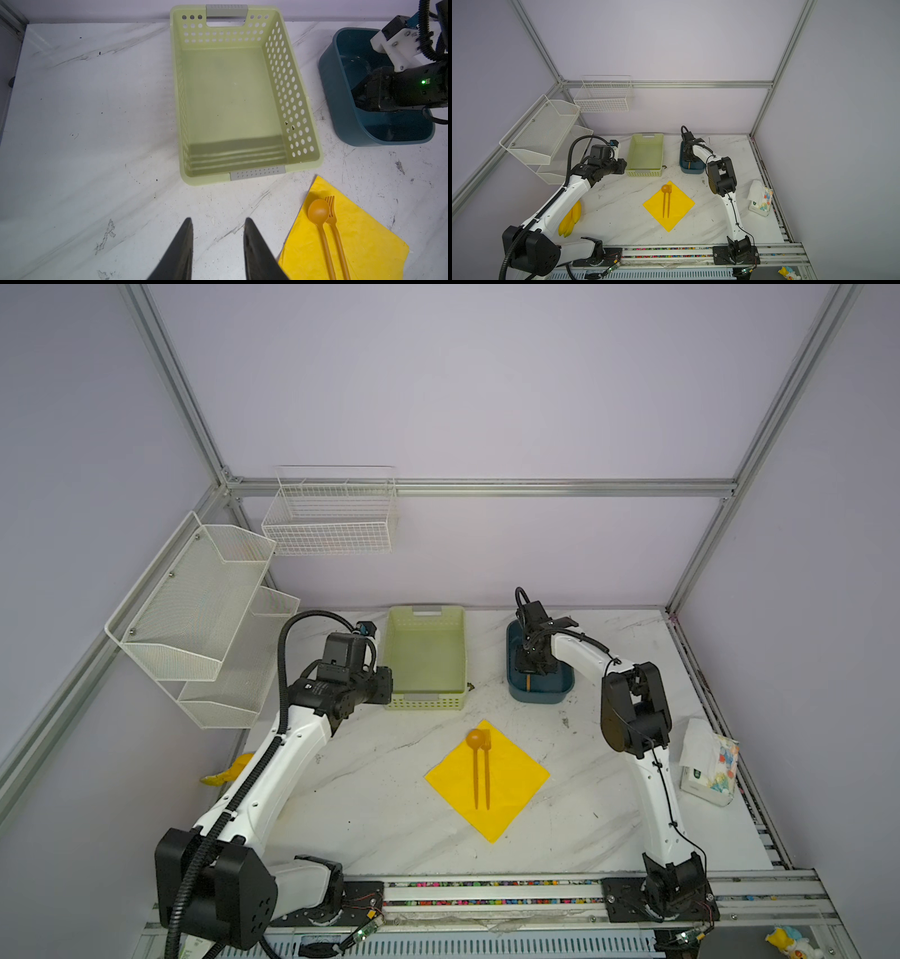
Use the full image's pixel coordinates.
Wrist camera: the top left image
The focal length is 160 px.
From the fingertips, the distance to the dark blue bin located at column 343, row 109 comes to 33.8 cm.
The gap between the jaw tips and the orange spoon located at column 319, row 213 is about 26.5 cm.
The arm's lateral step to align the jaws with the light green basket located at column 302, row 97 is 14.1 cm to the right.
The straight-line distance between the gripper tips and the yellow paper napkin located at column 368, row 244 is 35.2 cm.
